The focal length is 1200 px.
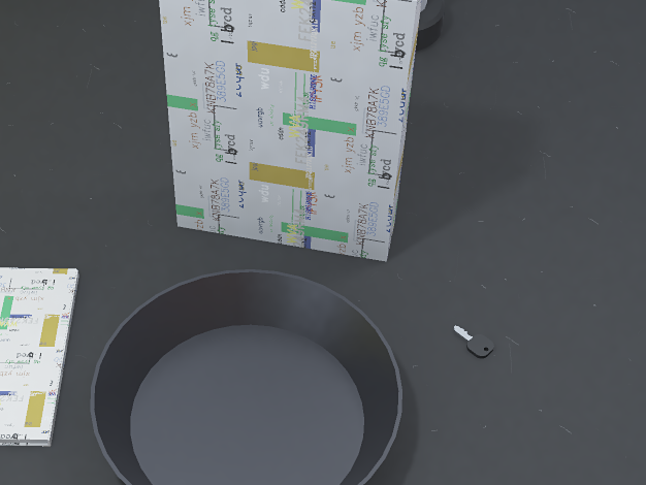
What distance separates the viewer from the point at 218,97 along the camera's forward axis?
0.966 m

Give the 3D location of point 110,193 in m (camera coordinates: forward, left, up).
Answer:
(1.121, 0.198, 0.046)

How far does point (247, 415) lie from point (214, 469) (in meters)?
0.055

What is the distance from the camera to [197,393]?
973 mm

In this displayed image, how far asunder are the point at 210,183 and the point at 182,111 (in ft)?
0.270

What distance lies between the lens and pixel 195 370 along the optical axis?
3.240ft

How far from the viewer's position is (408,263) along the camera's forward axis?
1.077m

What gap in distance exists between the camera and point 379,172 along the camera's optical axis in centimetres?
99.5

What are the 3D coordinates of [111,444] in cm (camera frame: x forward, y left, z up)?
(90.6, 15.9, -15.2)

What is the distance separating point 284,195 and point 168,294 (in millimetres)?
134

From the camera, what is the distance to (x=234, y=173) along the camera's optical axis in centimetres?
102.9

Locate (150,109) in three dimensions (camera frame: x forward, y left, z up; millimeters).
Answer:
(1197, 173, 132)

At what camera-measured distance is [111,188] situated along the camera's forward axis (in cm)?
112.5

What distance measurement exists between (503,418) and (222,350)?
0.236 metres

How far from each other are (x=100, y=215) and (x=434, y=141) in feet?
1.090

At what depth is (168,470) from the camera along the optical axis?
3.038 feet

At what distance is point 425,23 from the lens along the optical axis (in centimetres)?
124.8

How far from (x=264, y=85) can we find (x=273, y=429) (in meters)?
0.272
